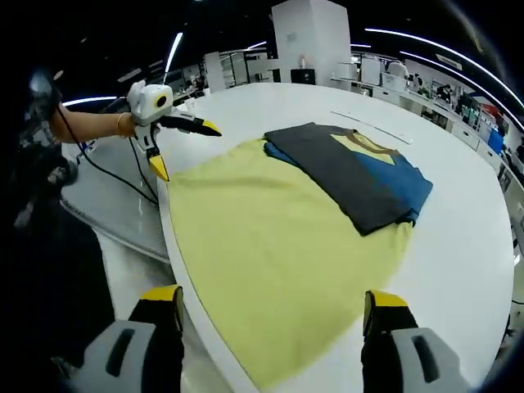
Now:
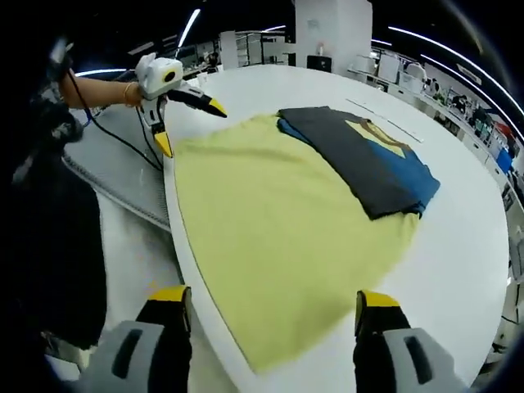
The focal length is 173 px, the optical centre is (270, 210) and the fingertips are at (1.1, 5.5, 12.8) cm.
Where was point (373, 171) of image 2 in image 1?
[362, 185]
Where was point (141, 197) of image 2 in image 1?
[140, 234]
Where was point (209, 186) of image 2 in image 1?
[202, 218]
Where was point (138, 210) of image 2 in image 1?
[138, 247]
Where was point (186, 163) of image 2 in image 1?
[180, 195]
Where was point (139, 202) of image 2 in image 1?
[139, 239]
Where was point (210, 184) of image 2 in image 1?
[203, 216]
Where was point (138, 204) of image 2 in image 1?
[138, 241]
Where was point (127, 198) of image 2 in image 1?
[126, 236]
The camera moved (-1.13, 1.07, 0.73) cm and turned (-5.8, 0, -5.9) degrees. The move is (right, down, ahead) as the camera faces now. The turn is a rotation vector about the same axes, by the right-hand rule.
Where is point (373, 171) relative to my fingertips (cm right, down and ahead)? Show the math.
In image 1: (362, 185)
Lens distortion: too large to triangulate
Depth by eye ≈ 21.9 cm
Right of the camera ≈ 15.3 cm
Down from the camera ≈ -5.8 cm
Offset = (right, down, depth) − fingertips = (15.3, -5.8, 21.9) − (1.1, 5.5, 12.8) = (14.2, -11.3, 9.1) cm
Is that point where the fingertips would close? no
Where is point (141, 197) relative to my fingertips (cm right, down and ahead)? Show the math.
In image 1: (140, 234)
Lens distortion: too large to triangulate
Depth by eye ≈ 17.5 cm
Right of the camera ≈ -16.4 cm
Down from the camera ≈ -1.7 cm
Offset = (right, down, depth) − fingertips = (-16.4, -1.7, 17.5) − (1.1, 5.5, 12.8) = (-17.5, -7.2, 4.7) cm
Is that point where the fingertips would close? no
